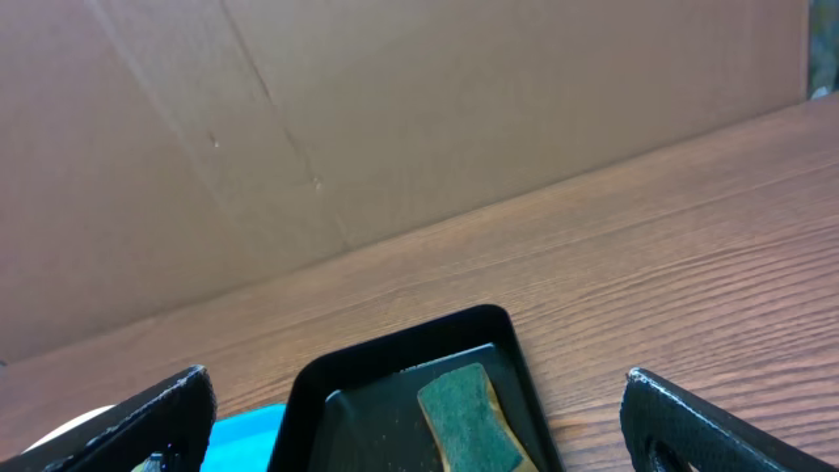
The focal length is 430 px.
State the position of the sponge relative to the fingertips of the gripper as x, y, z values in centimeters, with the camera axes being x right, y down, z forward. (3.8, 9.2, 15.8)
